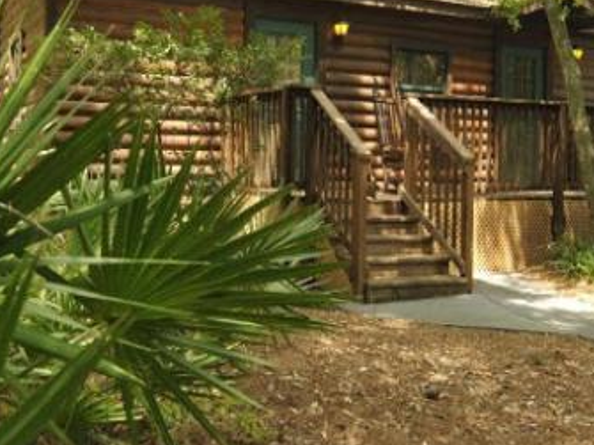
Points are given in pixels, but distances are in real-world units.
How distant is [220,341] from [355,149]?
5.15 m

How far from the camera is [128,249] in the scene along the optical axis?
8.25ft

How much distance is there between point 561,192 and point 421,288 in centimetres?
391

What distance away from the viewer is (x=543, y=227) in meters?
11.5

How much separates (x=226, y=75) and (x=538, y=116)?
478cm

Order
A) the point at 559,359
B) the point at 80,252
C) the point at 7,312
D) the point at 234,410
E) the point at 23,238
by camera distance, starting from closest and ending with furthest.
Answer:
the point at 7,312
the point at 23,238
the point at 80,252
the point at 234,410
the point at 559,359

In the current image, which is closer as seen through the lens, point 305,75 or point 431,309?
point 431,309

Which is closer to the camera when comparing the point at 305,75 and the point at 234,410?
the point at 234,410

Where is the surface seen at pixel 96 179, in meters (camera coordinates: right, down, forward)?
(-1.18, -0.27, 4.69)

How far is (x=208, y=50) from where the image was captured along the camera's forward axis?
9.92 metres

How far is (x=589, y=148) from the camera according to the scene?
10.3m

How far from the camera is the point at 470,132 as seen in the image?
1107 cm

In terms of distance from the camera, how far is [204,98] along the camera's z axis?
33.7ft

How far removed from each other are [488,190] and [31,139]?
9.94m

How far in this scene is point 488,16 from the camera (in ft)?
43.0

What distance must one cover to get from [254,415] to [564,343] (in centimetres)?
305

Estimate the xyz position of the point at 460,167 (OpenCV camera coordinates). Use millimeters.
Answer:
(1852, -640, 8851)

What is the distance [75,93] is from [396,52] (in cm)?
532

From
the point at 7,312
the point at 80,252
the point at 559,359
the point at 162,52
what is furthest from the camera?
the point at 162,52

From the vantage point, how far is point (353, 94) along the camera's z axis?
12690 mm

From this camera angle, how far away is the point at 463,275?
901 cm

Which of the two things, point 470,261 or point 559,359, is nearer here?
point 559,359

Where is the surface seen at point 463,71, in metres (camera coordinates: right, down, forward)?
(2.98, -2.70, 13.70)
